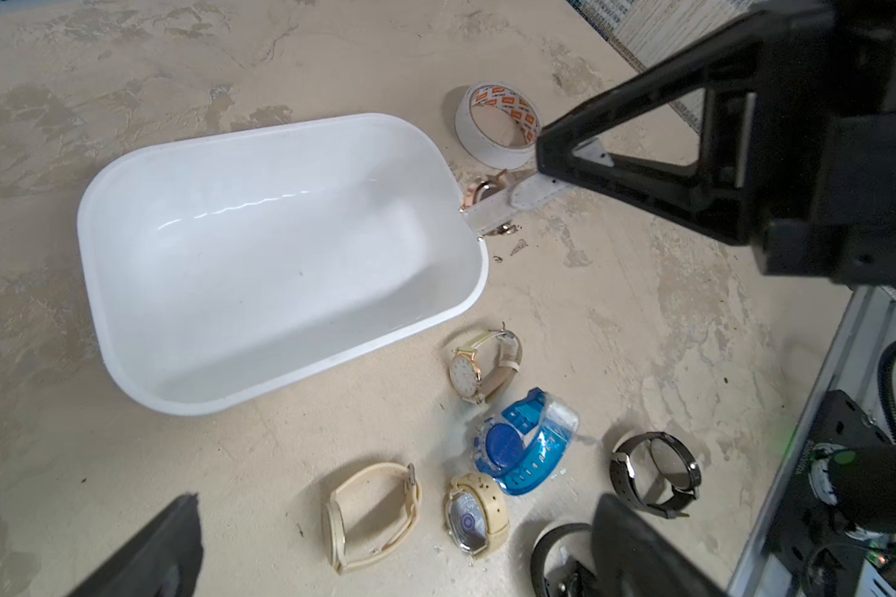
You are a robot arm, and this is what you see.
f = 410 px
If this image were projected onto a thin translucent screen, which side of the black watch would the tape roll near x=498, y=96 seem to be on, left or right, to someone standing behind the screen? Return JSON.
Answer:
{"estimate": "right"}
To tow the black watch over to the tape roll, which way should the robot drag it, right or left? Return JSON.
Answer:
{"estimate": "left"}
